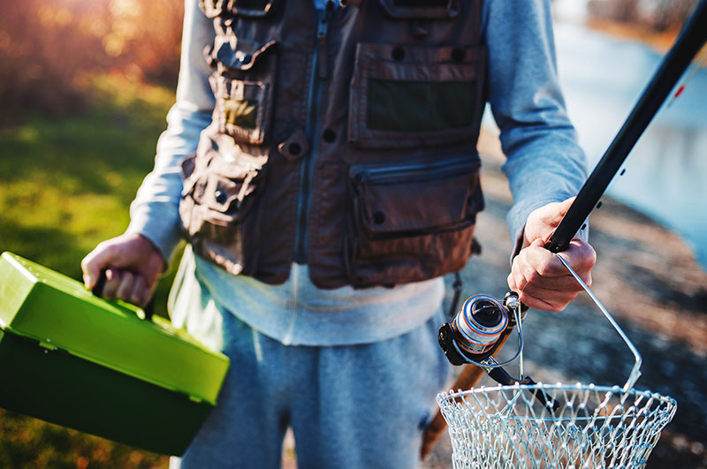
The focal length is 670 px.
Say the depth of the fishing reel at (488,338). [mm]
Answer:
About 689 mm.
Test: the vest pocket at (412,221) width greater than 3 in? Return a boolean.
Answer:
true
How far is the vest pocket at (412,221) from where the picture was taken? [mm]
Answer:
Estimated at 915 mm.
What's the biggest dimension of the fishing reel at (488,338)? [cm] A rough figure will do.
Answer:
I make the fishing reel at (488,338) about 14 cm.
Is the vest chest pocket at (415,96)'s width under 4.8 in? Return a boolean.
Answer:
false
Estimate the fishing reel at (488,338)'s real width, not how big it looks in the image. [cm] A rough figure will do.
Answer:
The fishing reel at (488,338): about 10 cm.
